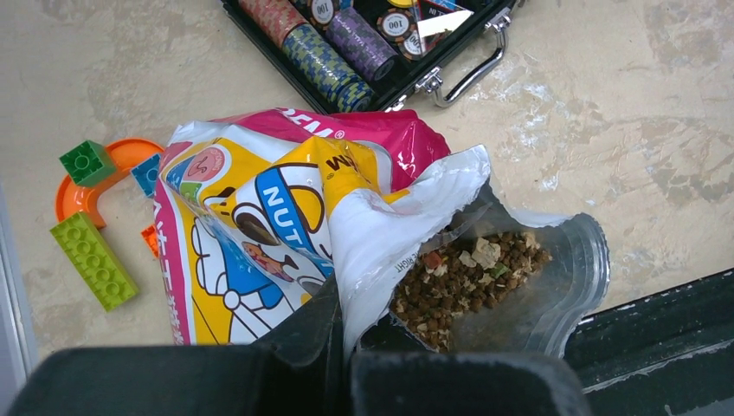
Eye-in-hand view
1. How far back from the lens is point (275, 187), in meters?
0.133 m
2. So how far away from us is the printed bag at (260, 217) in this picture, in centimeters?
13.3 cm
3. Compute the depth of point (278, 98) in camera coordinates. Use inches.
15.5 in
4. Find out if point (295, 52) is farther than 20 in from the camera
no
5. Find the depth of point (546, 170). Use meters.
0.391 m
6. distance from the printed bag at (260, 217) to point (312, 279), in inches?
1.2 in
